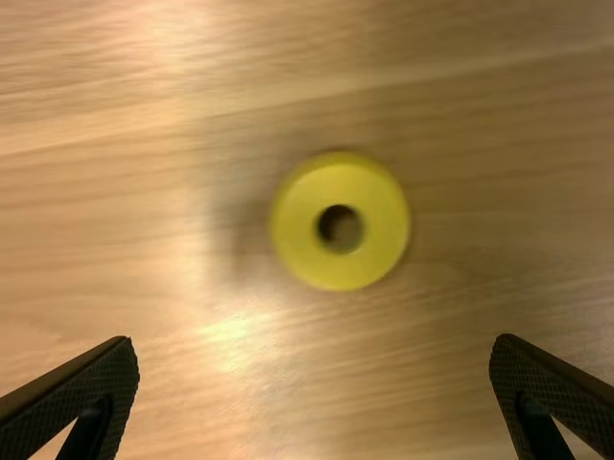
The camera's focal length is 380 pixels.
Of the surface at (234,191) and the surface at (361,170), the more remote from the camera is the surface at (234,191).
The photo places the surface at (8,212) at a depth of 5.6 inches.
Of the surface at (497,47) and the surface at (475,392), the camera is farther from the surface at (475,392).
